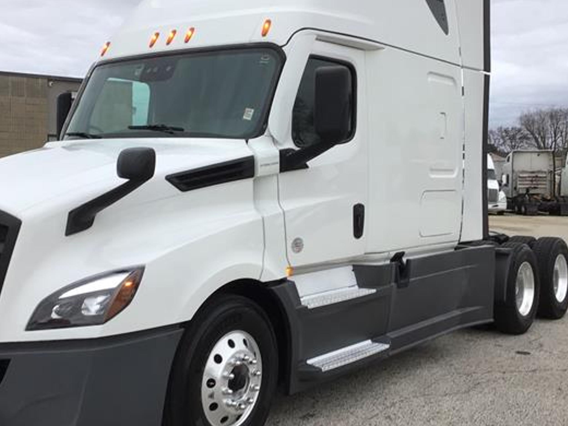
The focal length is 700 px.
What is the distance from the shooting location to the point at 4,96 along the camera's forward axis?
21.3m

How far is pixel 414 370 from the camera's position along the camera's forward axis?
19.8 ft

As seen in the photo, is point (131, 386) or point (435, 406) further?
point (435, 406)

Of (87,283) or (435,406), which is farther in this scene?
(435,406)

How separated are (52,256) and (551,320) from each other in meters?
6.57

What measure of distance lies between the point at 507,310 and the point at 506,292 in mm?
203

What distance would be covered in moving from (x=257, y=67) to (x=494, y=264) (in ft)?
12.7

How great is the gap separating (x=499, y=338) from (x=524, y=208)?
1186 inches

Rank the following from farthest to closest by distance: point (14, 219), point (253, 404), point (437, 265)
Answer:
point (437, 265)
point (253, 404)
point (14, 219)

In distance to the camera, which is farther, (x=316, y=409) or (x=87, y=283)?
(x=316, y=409)

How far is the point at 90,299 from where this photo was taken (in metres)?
3.37

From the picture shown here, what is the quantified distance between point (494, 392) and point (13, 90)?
64.3ft

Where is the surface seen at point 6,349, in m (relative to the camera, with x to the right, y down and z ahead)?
(-1.35, 0.66, 3.34)

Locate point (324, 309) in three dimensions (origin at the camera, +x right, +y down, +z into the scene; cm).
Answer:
(27, 64, 468)

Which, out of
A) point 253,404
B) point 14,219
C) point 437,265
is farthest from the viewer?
point 437,265

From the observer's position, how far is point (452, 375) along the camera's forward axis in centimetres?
591

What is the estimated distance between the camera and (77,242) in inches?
138

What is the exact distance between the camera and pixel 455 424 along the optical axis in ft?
15.5

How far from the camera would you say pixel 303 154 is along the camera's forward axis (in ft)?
14.6

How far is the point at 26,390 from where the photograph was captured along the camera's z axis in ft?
10.8

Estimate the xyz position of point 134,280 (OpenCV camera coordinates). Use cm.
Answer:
(-74, 33, 344)

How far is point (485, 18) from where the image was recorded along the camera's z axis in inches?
281

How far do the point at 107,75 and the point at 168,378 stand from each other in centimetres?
260
